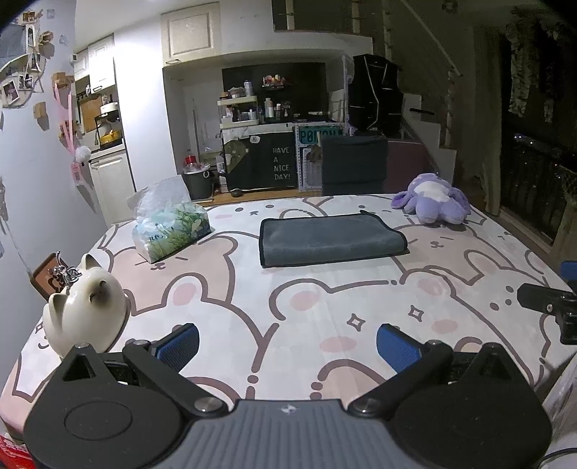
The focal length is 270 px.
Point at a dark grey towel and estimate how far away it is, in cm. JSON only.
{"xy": [355, 236], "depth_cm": 56.2}
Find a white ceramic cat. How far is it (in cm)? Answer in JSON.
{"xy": [91, 315], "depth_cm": 31.5}
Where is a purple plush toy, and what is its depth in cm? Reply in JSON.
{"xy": [429, 197], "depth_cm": 61.5}
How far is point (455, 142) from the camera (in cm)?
223.7
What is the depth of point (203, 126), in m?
2.238
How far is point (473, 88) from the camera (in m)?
2.030
